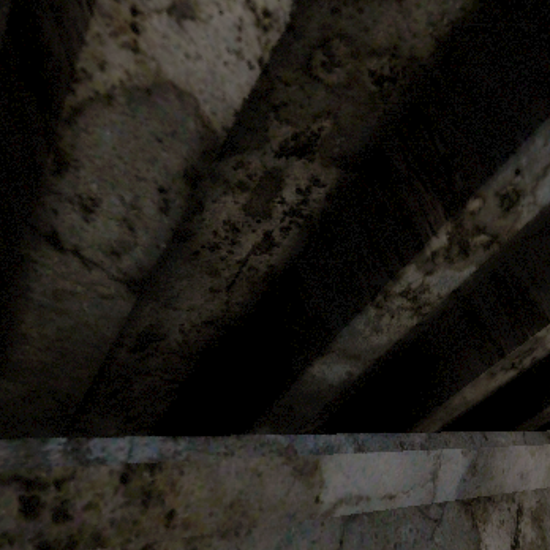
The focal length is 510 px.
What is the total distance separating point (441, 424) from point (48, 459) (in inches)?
45.4

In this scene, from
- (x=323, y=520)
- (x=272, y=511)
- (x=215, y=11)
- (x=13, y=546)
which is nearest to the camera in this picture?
(x=215, y=11)

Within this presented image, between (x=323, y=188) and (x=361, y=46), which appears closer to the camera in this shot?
(x=361, y=46)

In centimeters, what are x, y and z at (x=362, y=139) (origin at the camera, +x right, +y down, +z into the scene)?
(14, -22, 80)

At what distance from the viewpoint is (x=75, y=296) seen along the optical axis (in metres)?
0.69

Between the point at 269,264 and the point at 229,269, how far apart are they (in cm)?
8

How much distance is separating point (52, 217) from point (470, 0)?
596 mm

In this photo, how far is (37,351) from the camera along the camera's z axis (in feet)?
2.49

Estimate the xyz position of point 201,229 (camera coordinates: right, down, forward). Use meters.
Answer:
(-0.12, -0.08, 0.88)

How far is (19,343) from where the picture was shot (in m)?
0.74

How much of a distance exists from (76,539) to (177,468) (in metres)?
0.13

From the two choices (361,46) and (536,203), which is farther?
(536,203)

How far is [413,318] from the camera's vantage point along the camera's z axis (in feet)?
3.07

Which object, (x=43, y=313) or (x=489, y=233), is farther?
(x=489, y=233)

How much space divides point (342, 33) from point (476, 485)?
88 centimetres

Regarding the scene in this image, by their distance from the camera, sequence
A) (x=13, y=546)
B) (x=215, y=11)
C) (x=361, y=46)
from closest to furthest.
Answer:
(x=215, y=11)
(x=13, y=546)
(x=361, y=46)

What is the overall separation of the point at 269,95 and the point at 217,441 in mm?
487

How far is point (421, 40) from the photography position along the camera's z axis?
2.27 feet

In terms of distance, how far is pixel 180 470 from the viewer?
67 cm

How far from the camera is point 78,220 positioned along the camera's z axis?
59 centimetres

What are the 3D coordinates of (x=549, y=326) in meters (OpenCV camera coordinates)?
(0.63, 0.12, 1.11)

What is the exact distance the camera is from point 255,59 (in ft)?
1.61

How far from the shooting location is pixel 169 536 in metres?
0.68
